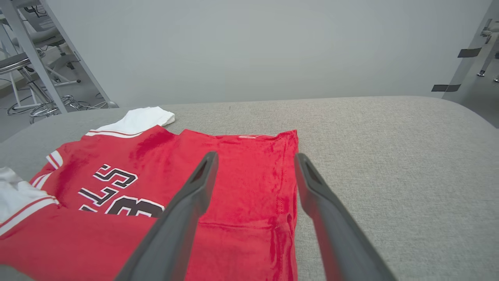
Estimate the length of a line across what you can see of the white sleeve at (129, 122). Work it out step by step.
True size ≈ 12.9 cm
Endpoints: (104, 130), (168, 111)
Size in the image = √((168 − 104)² + (130 − 111)²) = 67 px
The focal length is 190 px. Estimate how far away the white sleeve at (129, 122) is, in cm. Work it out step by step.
Depth = focal length × true size ÷ size in the image = 190 × 12.9 ÷ 67 = 36.6 cm
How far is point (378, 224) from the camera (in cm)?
18.4
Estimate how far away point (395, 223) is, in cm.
18.2
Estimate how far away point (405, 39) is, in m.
0.43
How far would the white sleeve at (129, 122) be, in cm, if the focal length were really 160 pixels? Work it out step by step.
Depth = focal length × true size ÷ size in the image = 160 × 12.9 ÷ 67 = 30.8 cm
